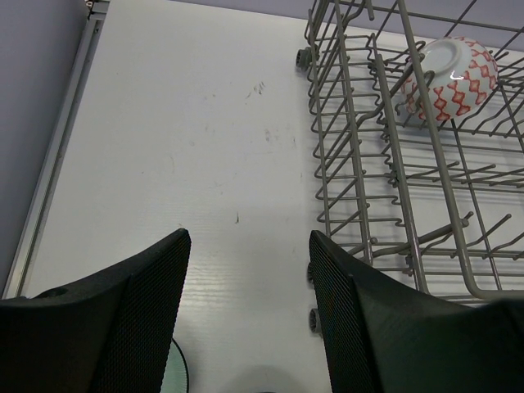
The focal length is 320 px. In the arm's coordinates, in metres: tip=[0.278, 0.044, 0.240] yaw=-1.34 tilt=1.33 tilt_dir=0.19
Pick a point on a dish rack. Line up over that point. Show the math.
Dish rack: pixel (421, 196)
Where the gripper would land: (224, 302)
Gap right in the picture ≈ 0.264 m
Gap up in the picture ≈ 0.148 m
Picture right, in the arm's axes = (cos(yaw), sin(yaw)) = (cos(-1.34), sin(-1.34)) = (0.229, -0.973)
Picture up, in the arm's axes = (-sin(yaw), cos(yaw)) = (0.973, 0.229)
Move = gap right · picture right + gap up · picture up = 0.264 · (0.229, -0.973) + 0.148 · (0.973, 0.229) = (0.204, -0.223) m
New position = tip + move = (0.278, 0.044) + (0.204, -0.223) = (0.482, -0.179) m
Length of the move = √(0.204² + (-0.223)²) = 0.302 m
Lined up to begin with (within 0.02 m)? 0.302 ≥ 0.02, so no
